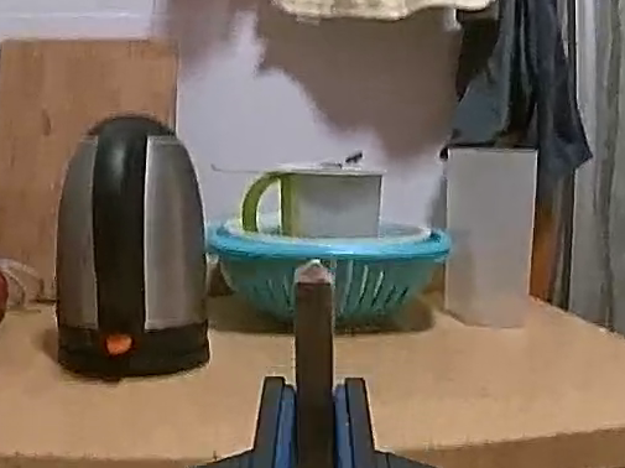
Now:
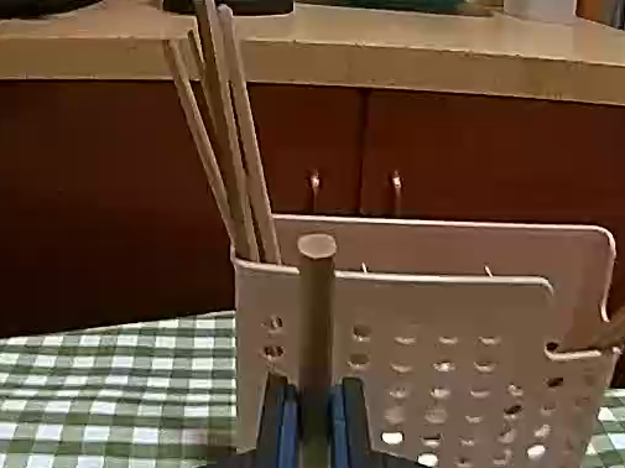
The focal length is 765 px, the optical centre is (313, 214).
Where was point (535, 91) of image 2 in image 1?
out of view
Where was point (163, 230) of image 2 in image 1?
out of view
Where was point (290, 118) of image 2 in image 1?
out of view
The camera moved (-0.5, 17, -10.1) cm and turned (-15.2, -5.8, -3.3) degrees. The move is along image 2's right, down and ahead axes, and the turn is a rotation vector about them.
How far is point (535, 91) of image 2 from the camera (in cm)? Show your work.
In image 1: out of view, so can't triangulate
Estimated depth: about 65.6 cm
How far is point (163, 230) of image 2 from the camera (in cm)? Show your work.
In image 1: out of view, so can't triangulate
Estimated depth: about 70.4 cm
